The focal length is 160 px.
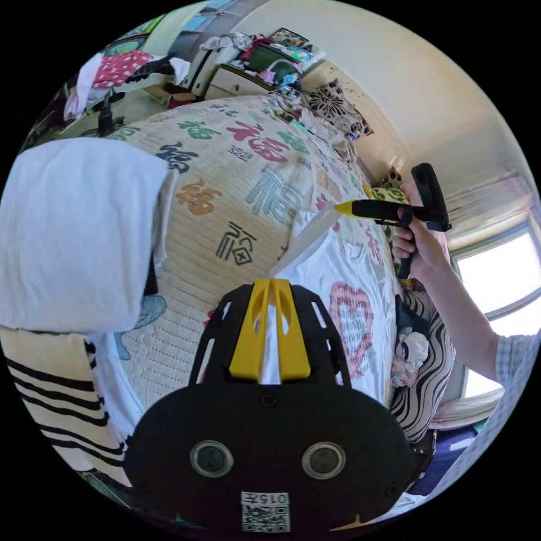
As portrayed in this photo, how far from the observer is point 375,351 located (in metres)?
0.423

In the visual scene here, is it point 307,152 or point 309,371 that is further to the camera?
point 307,152

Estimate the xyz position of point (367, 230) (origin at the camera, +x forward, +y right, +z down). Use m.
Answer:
(0.646, 0.440, -0.217)

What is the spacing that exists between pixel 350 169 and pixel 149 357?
1.323m

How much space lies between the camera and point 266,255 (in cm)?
26.0

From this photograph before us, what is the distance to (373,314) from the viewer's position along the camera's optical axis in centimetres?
45.0

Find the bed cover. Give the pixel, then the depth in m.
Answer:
(225, 186), 0.243 m

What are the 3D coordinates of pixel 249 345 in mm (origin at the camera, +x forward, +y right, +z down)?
(72, -11, 33)

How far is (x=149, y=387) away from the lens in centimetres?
12.1

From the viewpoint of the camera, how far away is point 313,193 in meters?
0.407

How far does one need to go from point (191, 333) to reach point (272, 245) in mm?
188

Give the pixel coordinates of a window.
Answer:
[501, 282]

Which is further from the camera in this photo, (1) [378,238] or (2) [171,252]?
(1) [378,238]

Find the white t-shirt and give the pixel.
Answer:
(315, 265)

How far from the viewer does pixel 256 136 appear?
14.38 inches

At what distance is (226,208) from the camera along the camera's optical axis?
0.234m

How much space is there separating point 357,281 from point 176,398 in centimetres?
47.5

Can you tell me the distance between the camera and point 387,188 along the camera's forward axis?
1.133 m

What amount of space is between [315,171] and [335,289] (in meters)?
0.432

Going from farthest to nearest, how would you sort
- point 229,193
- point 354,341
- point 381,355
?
point 381,355
point 354,341
point 229,193
